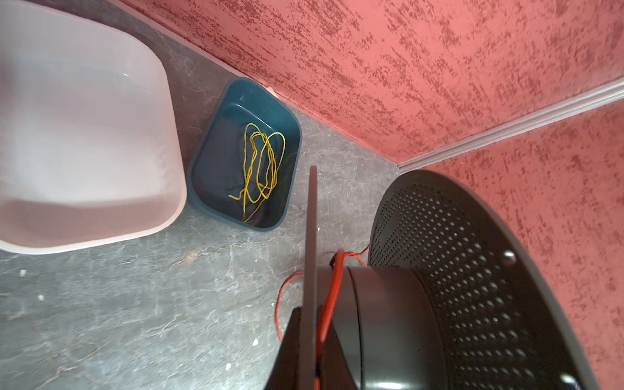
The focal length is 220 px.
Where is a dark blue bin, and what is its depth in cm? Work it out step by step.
Position in the image: (215, 179)
Edge pixels: (204, 136), (294, 177)
Apparent size = sqrt((294 - 204)^2 + (177 - 136)^2) = 99 px
Real size ≈ 16.8 cm
Depth = focal length * real size / apparent size = 220 * 16.8 / 99 = 37.3 cm
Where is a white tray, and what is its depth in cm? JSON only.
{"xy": [92, 174], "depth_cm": 27.5}
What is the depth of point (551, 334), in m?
0.057
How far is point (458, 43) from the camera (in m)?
0.425
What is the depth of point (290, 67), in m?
0.480
